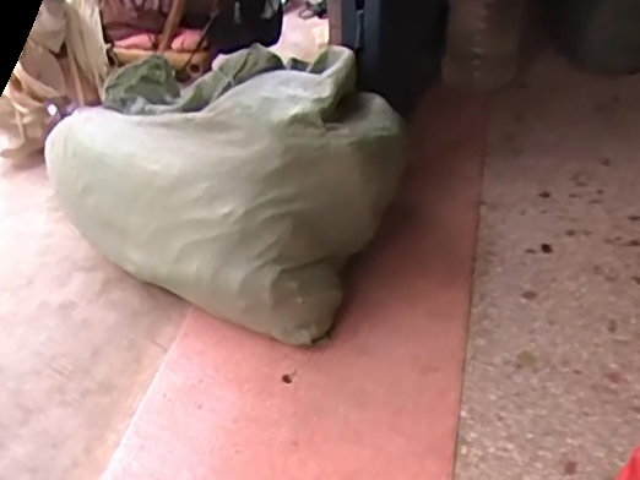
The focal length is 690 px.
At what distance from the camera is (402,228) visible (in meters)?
1.414

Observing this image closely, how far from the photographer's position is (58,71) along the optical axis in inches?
67.86

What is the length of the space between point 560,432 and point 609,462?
0.080 metres

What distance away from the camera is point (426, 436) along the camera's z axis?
3.488 feet

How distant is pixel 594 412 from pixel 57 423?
0.880 m

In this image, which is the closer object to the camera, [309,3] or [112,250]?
[112,250]

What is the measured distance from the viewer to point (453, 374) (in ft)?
3.841

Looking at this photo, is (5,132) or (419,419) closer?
(419,419)

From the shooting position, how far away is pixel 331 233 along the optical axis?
1213 mm

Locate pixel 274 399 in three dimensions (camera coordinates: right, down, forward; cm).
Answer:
(-7.6, 26.4, 113.2)

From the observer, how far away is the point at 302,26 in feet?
7.968

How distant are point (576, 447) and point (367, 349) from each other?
1.217 feet

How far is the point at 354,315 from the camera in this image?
4.118ft

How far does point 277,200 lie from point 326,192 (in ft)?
0.289

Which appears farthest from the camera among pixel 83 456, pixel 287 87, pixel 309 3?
pixel 309 3

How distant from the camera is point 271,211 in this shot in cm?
112.4

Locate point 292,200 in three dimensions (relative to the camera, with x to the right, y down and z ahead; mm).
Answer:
(-46, -67, 1146)

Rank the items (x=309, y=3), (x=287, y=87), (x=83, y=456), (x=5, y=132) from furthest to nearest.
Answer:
1. (x=309, y=3)
2. (x=5, y=132)
3. (x=287, y=87)
4. (x=83, y=456)

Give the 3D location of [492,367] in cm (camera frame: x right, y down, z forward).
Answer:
(29.7, 22.1, 118.3)

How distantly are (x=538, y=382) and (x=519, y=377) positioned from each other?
32mm

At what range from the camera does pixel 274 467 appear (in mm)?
1032

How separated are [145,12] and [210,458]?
1062 millimetres

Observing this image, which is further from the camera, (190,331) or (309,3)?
(309,3)
